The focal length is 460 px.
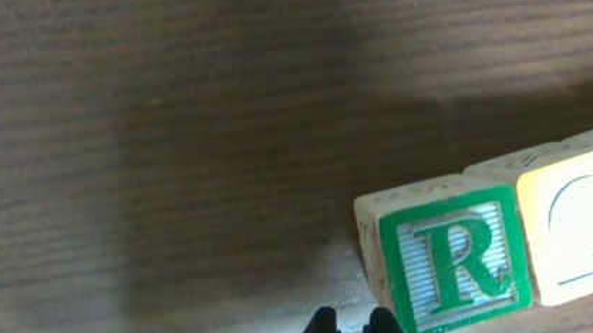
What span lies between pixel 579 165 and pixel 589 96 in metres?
0.043

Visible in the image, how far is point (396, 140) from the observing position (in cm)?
12.0

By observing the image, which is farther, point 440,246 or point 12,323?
point 12,323

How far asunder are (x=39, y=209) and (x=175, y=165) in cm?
3.3

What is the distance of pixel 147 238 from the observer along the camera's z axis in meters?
0.118

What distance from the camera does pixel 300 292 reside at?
120 millimetres

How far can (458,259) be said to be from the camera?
0.091 metres

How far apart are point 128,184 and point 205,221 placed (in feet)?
0.067

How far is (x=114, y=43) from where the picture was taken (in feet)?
0.380

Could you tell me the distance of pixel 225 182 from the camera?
11.8 centimetres

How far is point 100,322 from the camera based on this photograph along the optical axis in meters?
0.118

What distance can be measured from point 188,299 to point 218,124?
0.044m

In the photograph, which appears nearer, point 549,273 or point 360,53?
point 549,273

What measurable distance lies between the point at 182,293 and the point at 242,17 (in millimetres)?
70

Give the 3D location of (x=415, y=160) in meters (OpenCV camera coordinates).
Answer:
(0.032, -0.002, 0.120)

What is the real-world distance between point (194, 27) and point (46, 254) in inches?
2.55

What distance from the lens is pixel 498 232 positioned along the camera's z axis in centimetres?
9.1

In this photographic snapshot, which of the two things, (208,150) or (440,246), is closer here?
(440,246)

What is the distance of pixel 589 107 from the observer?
121mm

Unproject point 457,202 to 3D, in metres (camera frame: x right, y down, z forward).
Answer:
(0.033, 0.007, 0.090)

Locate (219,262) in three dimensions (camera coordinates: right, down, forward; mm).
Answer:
(-19, 24, 119)
